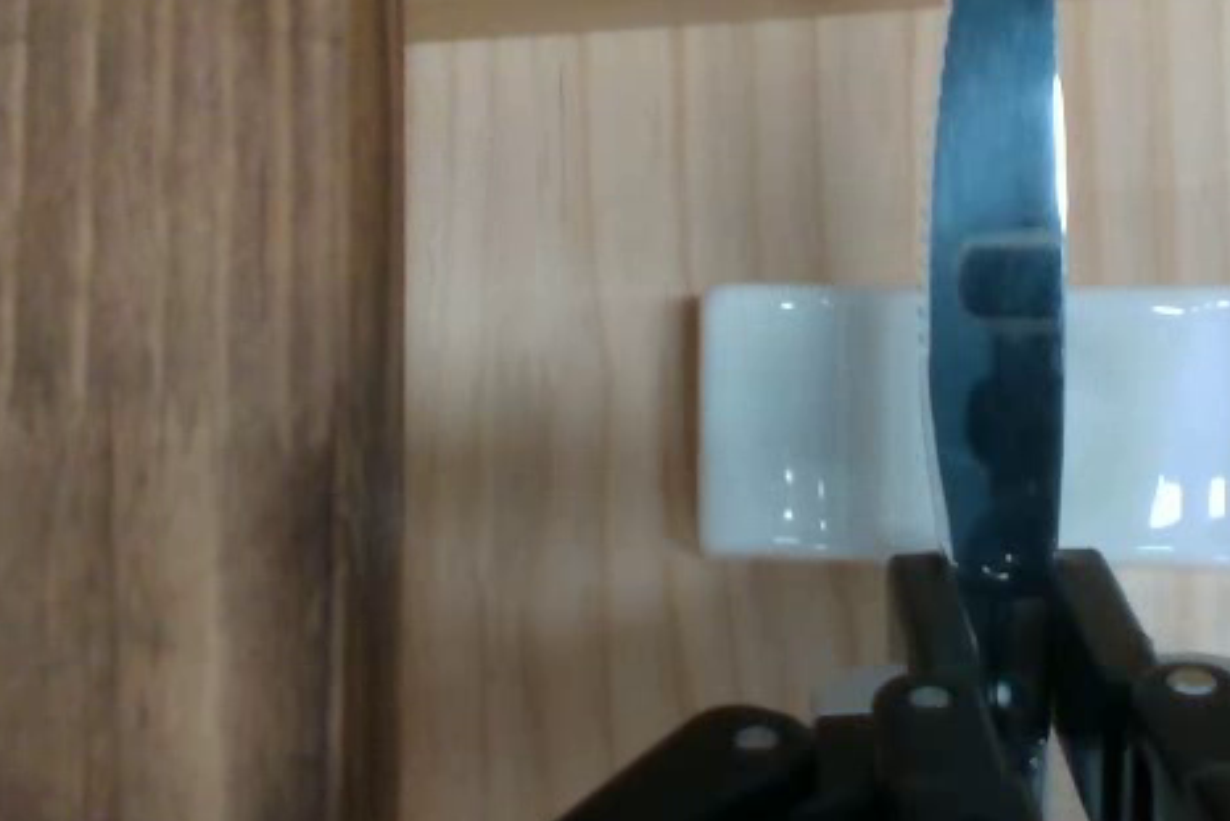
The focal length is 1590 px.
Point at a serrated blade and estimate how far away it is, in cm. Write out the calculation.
Position in the image: (996, 201)
Opposite edges: (930, 211), (1062, 211)
Size in the image = 1062 - 930 = 132 px
Physical size: about 1.5 cm
Depth = focal length * physical size / size in the image = 1590 * 1.5 / 132 = 18.1 cm
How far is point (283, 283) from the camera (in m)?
0.165
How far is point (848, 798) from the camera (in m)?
0.138
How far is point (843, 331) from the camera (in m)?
0.245
